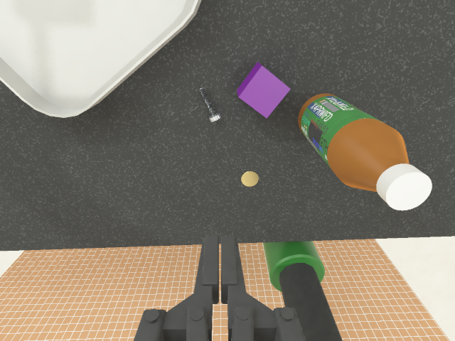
Robot self-check: advance 20 inches in gripper direction; still short of the block seen at (262,90)?
(A) Yes (B) No
-> (B) No
Robot self-check: advance 20 inches in gripper direction; still short of the surface at (38,121)?
(A) Yes (B) No
-> (B) No
Robot self-check: advance 20 inches in gripper direction; still short of the coin seen at (249,178)?
(A) No (B) Yes
-> (A) No
Robot self-check: advance 6 inches in gripper direction; still short of the bottle seen at (363,151)?
(A) No (B) Yes
-> (A) No
